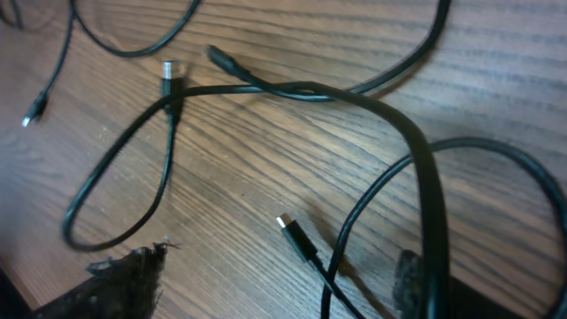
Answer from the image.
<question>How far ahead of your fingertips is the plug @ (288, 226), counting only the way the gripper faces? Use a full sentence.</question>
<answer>The axial distance from the jaws to the plug @ (288, 226) is 0.061 m.</answer>
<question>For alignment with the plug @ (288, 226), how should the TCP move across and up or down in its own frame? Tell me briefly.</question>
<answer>It's 0.004 m to the right and 0.033 m down.</answer>
